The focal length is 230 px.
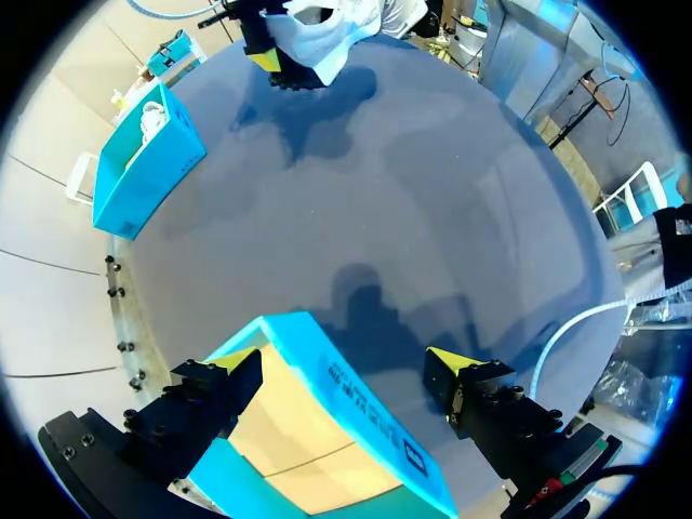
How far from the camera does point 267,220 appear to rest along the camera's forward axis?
35.6 centimetres

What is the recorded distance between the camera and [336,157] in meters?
0.36

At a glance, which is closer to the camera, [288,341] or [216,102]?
[288,341]

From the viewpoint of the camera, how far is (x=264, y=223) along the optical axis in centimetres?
35.6

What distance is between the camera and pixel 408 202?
0.34 m

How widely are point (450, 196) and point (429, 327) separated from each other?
0.683 feet

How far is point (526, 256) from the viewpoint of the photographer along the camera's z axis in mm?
302

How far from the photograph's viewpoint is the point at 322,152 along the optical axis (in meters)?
0.37

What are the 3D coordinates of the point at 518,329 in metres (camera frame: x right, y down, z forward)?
(0.287, 0.106, 0.285)

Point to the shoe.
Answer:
(318, 32)

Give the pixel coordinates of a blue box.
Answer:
(146,161)

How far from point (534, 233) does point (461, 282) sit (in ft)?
0.62

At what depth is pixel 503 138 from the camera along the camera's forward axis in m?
0.34

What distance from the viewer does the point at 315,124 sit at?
0.38 m

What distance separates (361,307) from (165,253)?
0.41 metres

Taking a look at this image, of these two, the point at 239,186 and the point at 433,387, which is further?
the point at 239,186

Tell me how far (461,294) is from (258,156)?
0.43m

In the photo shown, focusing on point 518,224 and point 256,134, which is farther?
point 256,134

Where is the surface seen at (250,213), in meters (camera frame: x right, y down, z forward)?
(-0.160, -0.088, 0.362)
